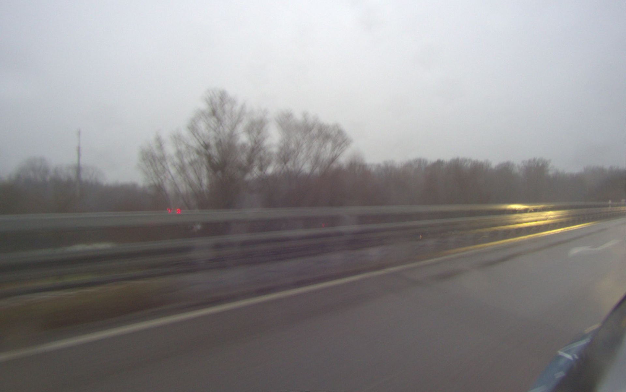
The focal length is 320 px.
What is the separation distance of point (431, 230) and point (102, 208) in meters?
7.82

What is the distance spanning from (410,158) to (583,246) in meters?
28.5

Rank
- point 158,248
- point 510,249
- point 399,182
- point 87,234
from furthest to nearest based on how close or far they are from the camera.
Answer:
1. point 158,248
2. point 399,182
3. point 510,249
4. point 87,234

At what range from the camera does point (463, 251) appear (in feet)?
29.4

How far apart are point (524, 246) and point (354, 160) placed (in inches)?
918

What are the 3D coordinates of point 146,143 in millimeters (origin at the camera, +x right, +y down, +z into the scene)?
(-23954, -6975, 47907)

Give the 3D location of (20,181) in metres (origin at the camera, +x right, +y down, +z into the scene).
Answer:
(-28.52, -1.06, 32.03)

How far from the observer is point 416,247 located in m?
8.99

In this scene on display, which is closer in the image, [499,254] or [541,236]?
[499,254]

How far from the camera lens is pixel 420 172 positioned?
36.0 metres

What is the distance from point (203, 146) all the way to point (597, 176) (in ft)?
212

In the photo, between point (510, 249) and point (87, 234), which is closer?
point (87, 234)

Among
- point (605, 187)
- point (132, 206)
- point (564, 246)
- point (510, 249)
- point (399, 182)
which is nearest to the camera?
point (510, 249)

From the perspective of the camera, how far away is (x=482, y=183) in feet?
93.2

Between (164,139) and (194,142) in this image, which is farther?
(164,139)

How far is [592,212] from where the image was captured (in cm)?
2274

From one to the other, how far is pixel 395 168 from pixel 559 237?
79.3 ft

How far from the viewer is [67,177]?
2781 centimetres

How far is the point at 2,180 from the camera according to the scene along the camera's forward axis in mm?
31279

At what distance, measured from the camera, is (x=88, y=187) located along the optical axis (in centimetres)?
2868

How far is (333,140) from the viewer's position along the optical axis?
130ft

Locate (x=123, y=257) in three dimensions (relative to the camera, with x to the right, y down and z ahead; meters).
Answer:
(-25.50, 8.58, 44.48)

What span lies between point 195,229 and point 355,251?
76.0 feet
